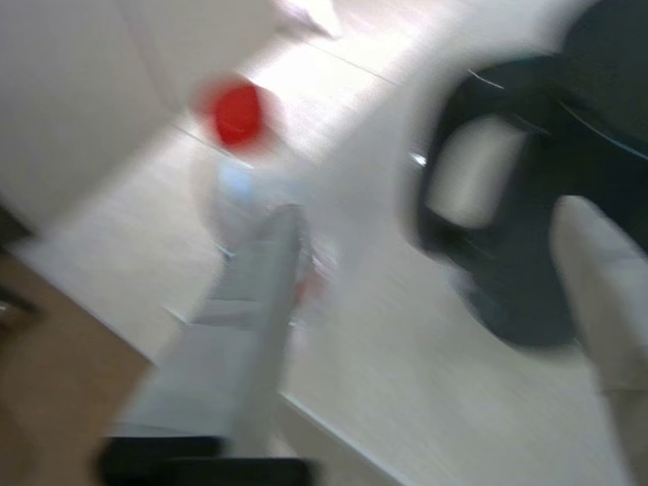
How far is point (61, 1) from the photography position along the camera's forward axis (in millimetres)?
1229

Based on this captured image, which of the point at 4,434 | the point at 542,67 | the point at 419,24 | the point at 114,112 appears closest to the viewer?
the point at 542,67

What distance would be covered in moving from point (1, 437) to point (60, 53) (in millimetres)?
900

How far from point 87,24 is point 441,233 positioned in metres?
1.302

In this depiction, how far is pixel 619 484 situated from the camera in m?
0.319

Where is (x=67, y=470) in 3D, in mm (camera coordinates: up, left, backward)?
(-491, 548, -1142)

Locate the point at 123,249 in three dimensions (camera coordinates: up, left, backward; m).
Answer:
(-0.019, 0.541, -1.430)

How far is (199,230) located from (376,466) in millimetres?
1174

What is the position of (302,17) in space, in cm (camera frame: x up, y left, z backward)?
(85.9, 8.1, -192.6)

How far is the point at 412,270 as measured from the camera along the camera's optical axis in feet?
1.372

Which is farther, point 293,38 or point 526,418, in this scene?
point 293,38

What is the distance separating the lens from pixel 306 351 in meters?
0.390

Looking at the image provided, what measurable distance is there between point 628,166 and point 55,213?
1577 mm

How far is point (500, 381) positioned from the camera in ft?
1.199

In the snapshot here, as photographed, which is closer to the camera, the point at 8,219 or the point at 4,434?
the point at 4,434

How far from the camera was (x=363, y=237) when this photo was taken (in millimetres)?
437

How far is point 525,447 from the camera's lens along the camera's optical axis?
0.340 metres

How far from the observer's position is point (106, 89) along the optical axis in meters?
1.438

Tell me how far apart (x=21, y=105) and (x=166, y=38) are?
0.437 meters

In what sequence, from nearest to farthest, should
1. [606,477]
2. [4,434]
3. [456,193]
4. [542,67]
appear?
[542,67] → [606,477] → [456,193] → [4,434]

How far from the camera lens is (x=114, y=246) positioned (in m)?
1.438

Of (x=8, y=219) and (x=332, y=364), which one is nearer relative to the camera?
(x=332, y=364)

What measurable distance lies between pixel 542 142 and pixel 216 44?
1.620 m
